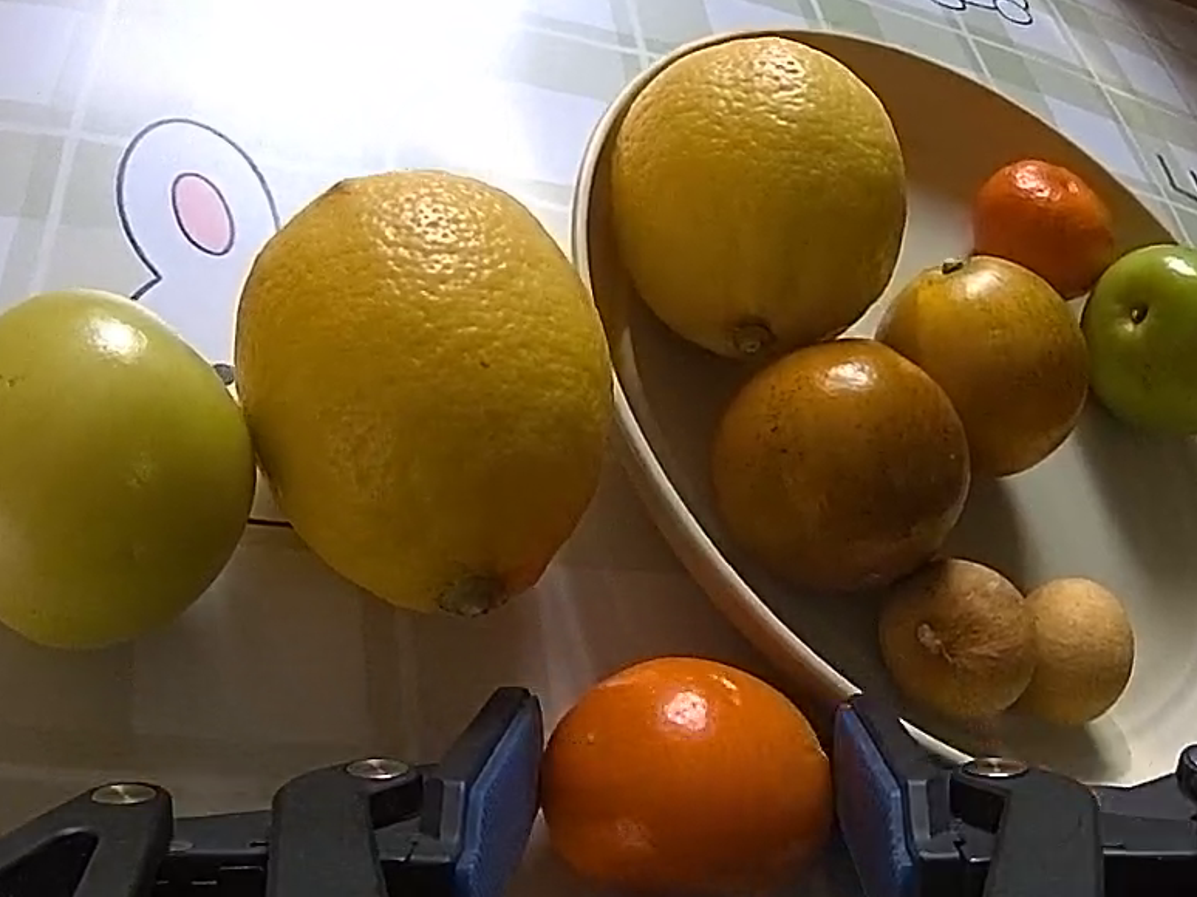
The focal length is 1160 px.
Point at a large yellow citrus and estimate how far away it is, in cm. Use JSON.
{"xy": [757, 190], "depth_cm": 19.1}
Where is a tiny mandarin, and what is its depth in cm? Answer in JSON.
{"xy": [1043, 226], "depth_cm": 26.8}
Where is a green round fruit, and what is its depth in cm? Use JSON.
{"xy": [1174, 337], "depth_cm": 25.0}
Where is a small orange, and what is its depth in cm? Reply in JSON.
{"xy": [687, 778], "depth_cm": 13.6}
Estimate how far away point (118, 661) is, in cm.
15.2
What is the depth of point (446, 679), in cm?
17.4
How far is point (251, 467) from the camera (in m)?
0.147
